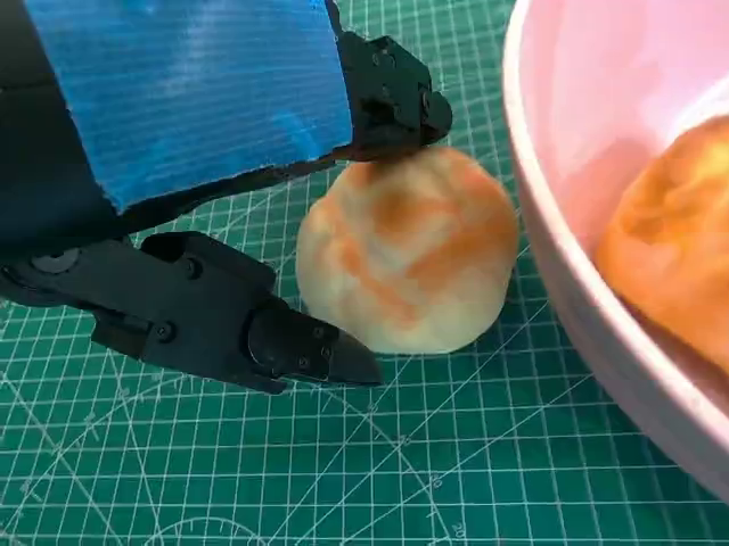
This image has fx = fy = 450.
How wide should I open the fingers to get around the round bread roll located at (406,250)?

The real-world width of the round bread roll located at (406,250) is close to 7.4 cm.

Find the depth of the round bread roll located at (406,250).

In this image, the depth of the round bread roll located at (406,250) is roughly 13.8 cm.

